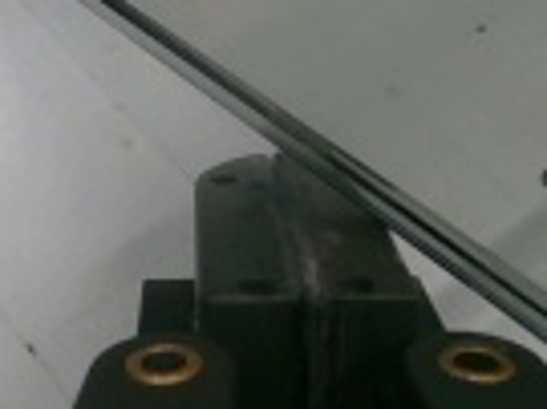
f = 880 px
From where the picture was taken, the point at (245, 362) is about 8.6 centimeters away.
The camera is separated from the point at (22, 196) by 11.6 centimeters.
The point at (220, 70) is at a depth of 12.6 centimeters.
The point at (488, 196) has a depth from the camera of 11.6 centimeters.
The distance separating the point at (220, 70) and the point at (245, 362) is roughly 5.3 centimeters.
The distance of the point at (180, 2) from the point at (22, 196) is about 3.9 centimeters.
